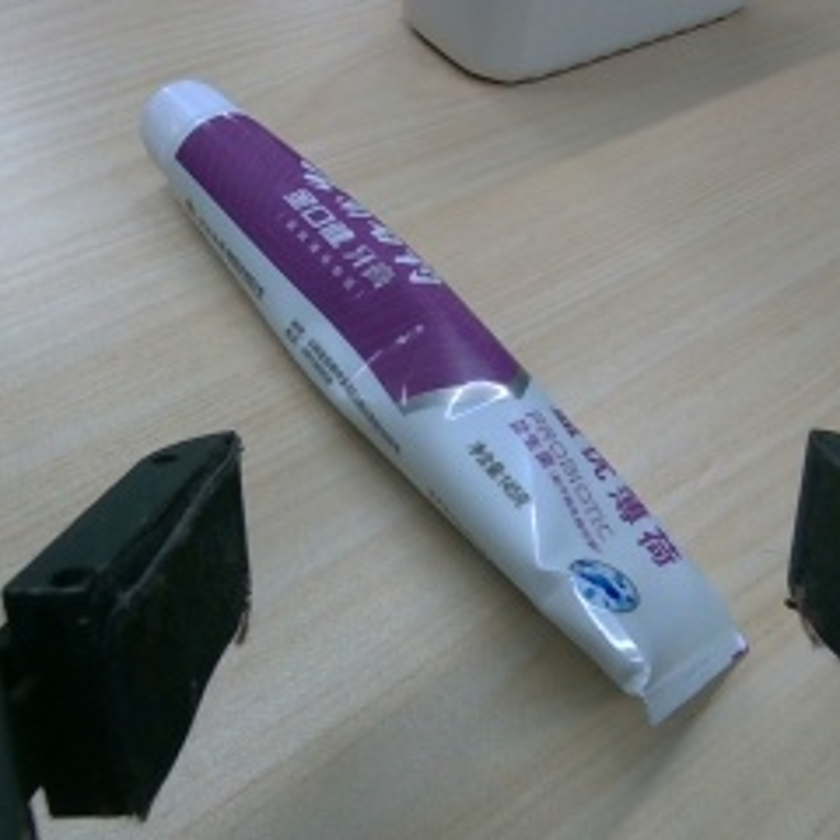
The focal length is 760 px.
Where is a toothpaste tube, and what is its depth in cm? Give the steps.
Location: (393, 344)
Edge pixels: (376, 443), (493, 333)
Span in the image = √((493 - 376)² + (443 - 333)²) = 161 px
Real span ≈ 3.4 cm
Depth = focal length × real span / span in the image = 760 × 3.4 / 161 = 16.0 cm
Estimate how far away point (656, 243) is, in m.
0.223
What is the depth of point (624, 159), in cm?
24.7
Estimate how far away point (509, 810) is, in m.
0.130
